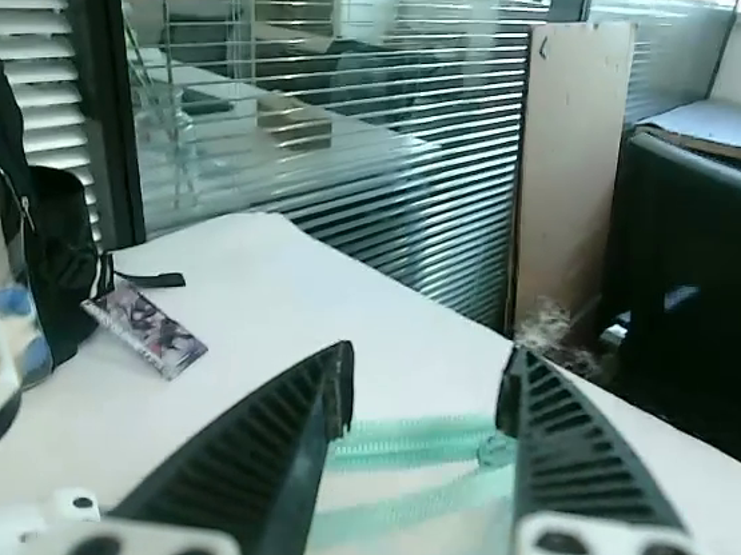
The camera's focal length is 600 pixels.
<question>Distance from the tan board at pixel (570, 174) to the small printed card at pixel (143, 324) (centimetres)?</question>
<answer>98.2 cm</answer>
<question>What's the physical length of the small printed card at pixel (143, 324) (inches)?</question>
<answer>3.7 in</answer>
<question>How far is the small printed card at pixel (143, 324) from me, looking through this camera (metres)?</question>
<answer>0.507 m</answer>
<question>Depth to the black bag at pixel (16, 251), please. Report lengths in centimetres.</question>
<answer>42.6 cm</answer>
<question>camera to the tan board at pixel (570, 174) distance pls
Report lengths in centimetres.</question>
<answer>126.0 cm</answer>
